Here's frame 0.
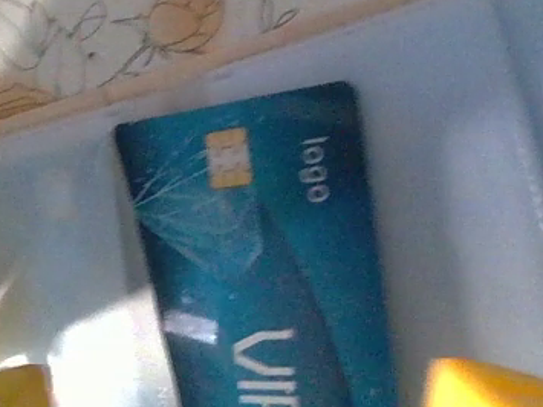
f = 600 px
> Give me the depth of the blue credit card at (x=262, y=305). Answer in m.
0.114 m
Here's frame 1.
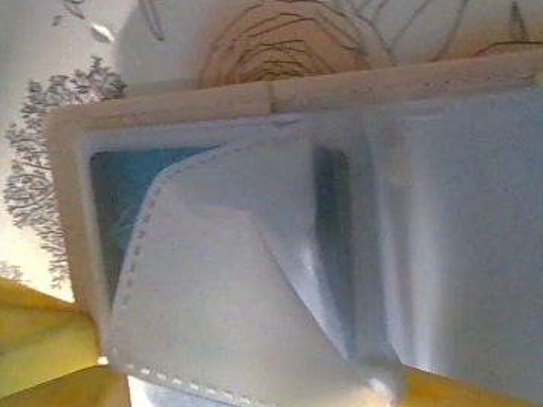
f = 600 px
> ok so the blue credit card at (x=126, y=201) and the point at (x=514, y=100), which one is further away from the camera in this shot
The blue credit card at (x=126, y=201)
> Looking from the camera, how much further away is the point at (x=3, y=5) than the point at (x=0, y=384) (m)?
0.028 m
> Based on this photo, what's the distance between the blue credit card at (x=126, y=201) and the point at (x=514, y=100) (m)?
0.077 m
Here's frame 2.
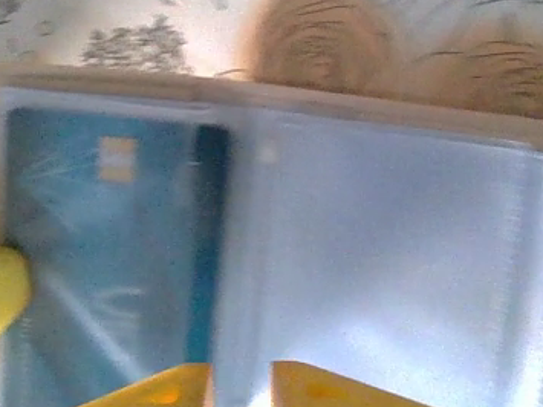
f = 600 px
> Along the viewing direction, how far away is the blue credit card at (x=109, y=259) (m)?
0.145 m
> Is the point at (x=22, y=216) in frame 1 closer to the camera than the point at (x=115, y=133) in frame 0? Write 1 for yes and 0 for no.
0
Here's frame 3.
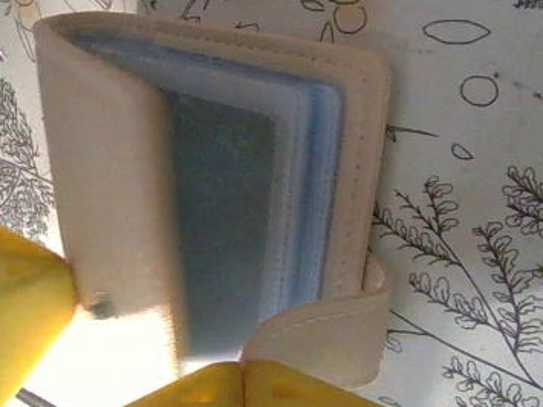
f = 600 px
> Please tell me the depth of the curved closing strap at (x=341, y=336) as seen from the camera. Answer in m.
0.120 m
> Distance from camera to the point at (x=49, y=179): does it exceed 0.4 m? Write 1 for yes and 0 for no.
0
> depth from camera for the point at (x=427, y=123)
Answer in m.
0.114 m
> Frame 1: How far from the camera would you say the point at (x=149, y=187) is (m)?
0.119 m
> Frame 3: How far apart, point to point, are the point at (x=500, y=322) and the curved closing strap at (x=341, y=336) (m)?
0.031 m
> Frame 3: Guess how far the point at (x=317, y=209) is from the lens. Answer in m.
0.122 m
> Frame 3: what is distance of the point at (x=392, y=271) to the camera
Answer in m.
0.128 m
